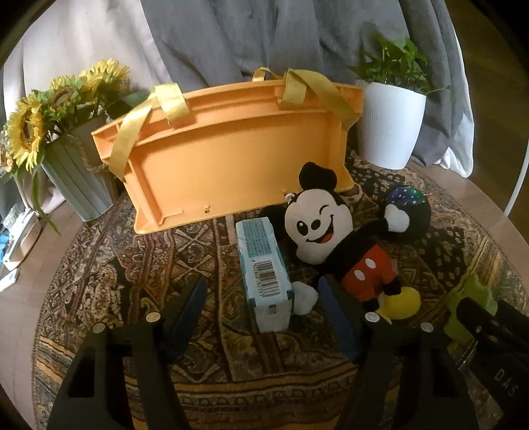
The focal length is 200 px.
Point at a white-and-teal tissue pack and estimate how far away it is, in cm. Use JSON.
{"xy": [264, 261], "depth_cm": 12.2}
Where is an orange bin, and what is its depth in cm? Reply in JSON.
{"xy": [231, 155], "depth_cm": 19.6}
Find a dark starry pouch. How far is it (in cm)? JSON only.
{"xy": [410, 205], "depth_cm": 14.9}
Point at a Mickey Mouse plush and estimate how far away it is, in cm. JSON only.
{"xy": [331, 232], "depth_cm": 14.8}
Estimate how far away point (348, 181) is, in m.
0.246
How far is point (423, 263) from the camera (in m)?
0.160
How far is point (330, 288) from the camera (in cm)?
9.4
